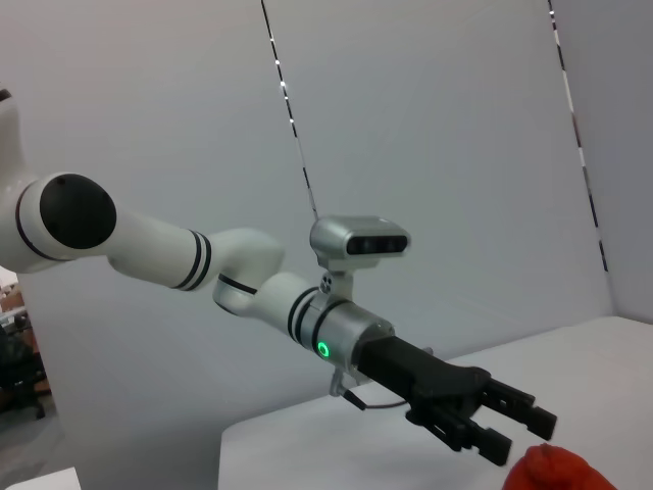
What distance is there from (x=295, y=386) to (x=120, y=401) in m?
0.245

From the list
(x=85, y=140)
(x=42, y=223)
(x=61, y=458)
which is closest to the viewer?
(x=42, y=223)

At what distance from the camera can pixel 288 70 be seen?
872 millimetres

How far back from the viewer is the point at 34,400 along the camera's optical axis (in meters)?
3.699

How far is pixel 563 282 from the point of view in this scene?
3.093 ft

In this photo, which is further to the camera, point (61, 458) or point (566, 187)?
point (61, 458)

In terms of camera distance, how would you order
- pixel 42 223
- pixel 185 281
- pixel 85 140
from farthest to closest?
pixel 85 140 > pixel 185 281 > pixel 42 223

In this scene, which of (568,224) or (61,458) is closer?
(568,224)

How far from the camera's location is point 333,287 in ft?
1.897

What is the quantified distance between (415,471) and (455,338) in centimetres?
35.8

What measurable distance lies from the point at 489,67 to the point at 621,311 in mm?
415

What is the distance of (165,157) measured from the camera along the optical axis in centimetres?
86.0

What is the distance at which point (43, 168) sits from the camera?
0.840m

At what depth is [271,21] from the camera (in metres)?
0.864

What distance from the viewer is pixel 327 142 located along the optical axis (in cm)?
88.6

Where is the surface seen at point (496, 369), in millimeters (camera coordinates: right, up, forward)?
(219, -165, 835)

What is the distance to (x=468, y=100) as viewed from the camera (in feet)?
2.970

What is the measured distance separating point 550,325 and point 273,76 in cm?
55.3

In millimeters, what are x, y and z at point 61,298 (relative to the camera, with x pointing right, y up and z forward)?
(-373, -72, 855)

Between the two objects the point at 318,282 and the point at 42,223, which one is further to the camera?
the point at 318,282

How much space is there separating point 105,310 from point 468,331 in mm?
526

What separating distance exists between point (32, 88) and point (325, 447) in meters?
0.601

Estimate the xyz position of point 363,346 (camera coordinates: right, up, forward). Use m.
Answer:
(0.027, -0.089, 0.547)
